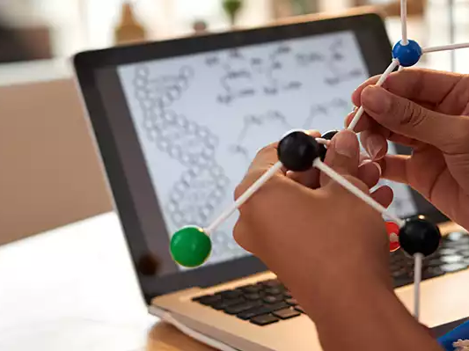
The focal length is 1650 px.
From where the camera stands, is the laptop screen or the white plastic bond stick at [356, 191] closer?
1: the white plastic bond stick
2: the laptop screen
1
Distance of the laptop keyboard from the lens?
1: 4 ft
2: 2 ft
1
